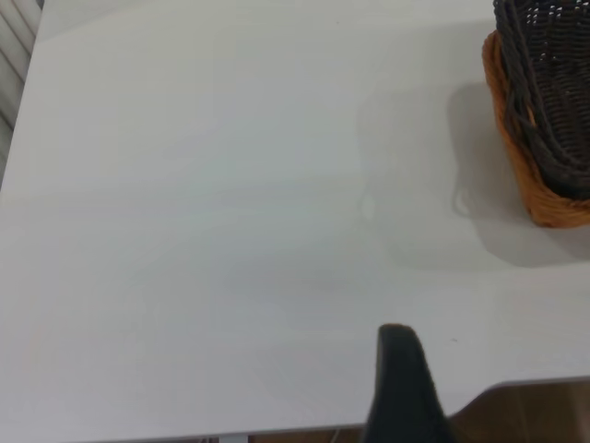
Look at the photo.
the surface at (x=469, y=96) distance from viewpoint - 0.607 m.
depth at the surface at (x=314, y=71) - 0.633 m.
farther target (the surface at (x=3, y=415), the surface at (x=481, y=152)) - The surface at (x=481, y=152).
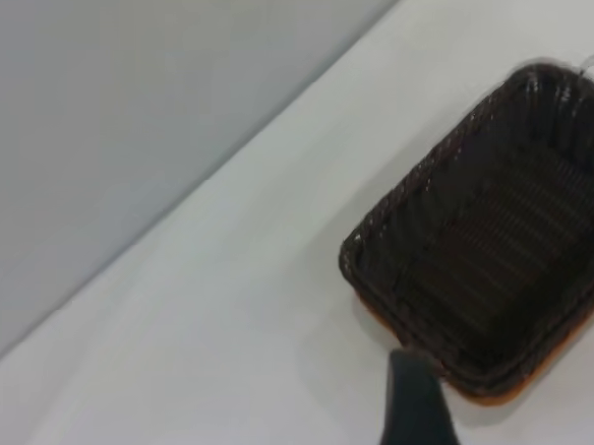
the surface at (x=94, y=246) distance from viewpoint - 0.797 m.
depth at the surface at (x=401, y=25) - 0.891 m.
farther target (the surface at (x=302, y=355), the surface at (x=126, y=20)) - The surface at (x=302, y=355).
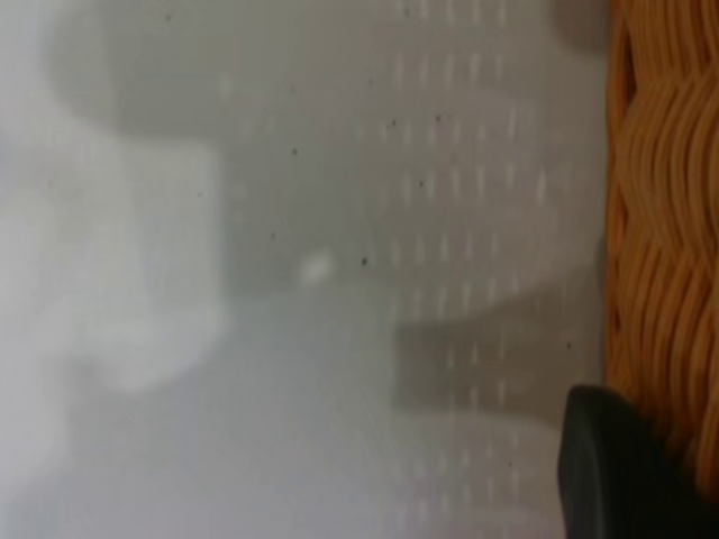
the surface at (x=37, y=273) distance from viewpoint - 0.155 m.
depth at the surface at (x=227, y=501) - 0.168 m.
